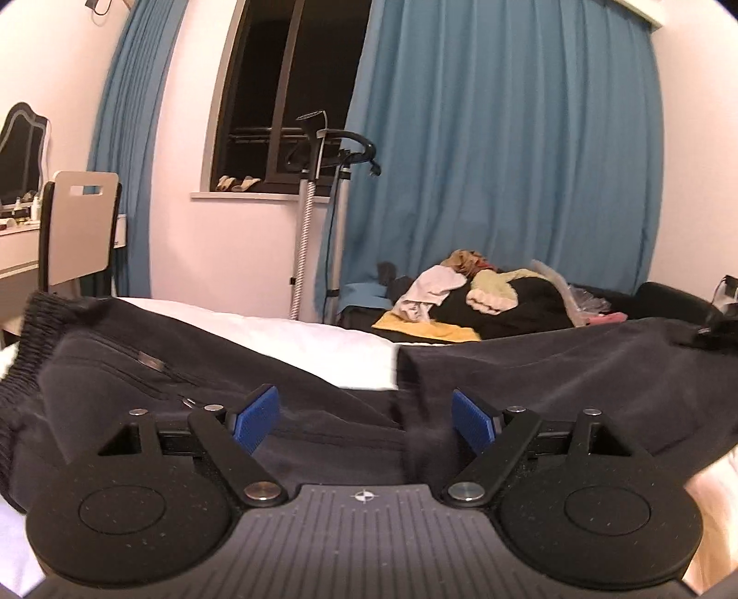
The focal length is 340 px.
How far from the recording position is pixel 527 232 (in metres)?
1.423

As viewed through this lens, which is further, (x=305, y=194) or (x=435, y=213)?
(x=435, y=213)

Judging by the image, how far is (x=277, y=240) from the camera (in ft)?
5.020

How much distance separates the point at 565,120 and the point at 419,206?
86.3 cm

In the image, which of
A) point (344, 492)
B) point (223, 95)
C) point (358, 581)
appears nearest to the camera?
point (358, 581)

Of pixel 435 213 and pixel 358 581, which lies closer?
pixel 358 581

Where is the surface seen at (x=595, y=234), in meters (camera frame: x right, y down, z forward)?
(1.155, -0.374, 1.409)

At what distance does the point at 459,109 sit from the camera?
1.289 meters

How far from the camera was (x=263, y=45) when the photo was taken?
136.5cm

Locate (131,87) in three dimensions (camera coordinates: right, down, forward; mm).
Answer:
(-1200, -1152, 1214)

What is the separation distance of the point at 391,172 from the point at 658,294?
57.27 inches

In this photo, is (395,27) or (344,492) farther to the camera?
(395,27)

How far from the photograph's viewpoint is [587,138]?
1.268 metres

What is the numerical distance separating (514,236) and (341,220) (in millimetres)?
822

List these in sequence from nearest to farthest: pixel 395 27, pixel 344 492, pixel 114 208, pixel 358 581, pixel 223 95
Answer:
pixel 358 581, pixel 344 492, pixel 114 208, pixel 395 27, pixel 223 95

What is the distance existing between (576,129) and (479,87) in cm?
51.9

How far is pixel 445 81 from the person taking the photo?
1.249 m

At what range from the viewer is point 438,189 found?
1.411m

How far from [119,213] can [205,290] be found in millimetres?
628

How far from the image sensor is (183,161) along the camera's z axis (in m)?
1.436

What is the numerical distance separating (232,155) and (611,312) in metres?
2.053

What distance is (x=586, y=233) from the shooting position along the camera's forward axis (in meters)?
1.410

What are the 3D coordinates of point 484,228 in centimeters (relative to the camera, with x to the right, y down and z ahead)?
(54.0, -35.9, 144.6)
